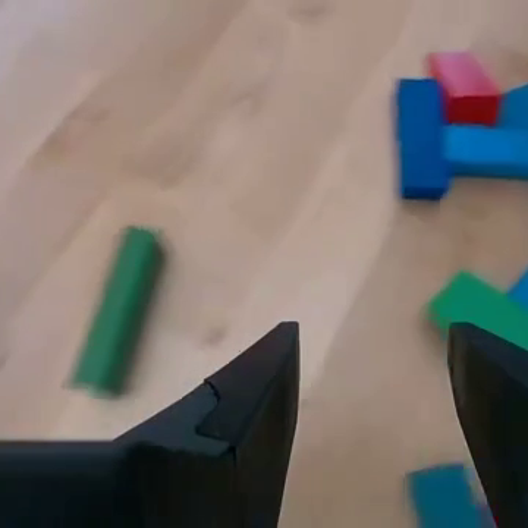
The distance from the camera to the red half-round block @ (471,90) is 26 centimeters.
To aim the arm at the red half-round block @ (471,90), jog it 7 centimeters right and 6 centimeters up.
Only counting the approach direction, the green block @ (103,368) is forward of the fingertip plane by 7 centimeters.
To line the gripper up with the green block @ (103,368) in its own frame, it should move 10 centimeters left and 5 centimeters down.
